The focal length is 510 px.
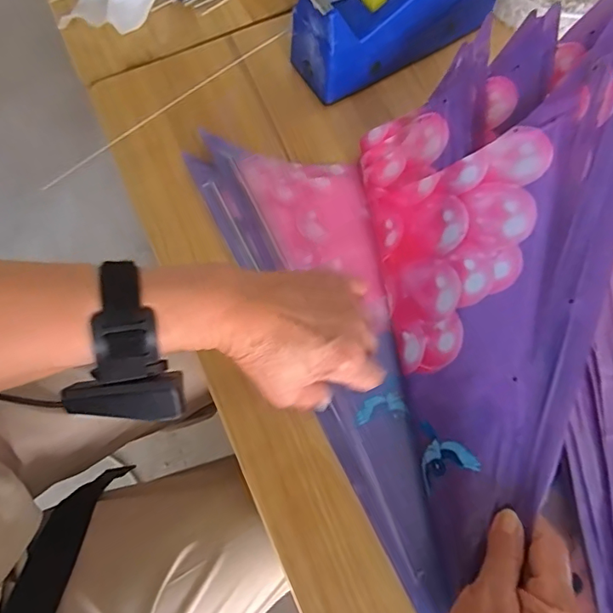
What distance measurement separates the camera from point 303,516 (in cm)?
37.6

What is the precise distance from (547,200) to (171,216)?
306 millimetres

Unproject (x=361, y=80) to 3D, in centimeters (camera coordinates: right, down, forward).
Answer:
(5.3, -21.9, 48.2)

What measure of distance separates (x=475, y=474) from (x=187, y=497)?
21.9 centimetres

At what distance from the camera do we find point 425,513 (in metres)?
0.380

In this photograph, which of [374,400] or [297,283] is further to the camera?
[374,400]

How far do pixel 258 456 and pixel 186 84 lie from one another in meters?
0.368

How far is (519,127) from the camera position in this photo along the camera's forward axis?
1.218ft

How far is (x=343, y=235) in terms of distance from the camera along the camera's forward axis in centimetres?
45.2

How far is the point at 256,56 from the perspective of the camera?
0.518 metres

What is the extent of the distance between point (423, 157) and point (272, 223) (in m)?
0.138

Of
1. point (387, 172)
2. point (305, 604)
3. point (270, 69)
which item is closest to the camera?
point (305, 604)

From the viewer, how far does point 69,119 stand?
1218mm

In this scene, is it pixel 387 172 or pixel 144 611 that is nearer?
pixel 144 611

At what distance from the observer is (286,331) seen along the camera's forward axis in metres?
0.312

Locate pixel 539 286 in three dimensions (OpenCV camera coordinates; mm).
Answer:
(159, -15, 353)

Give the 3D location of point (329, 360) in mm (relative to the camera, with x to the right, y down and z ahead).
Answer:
(14, 32, 315)

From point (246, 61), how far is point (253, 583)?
47.8 centimetres

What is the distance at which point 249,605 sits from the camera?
0.392 meters

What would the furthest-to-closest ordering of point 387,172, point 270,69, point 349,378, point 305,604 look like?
point 270,69, point 387,172, point 305,604, point 349,378

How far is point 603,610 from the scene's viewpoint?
0.341 m

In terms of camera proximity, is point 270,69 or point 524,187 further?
point 270,69

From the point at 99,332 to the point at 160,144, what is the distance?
0.873 ft
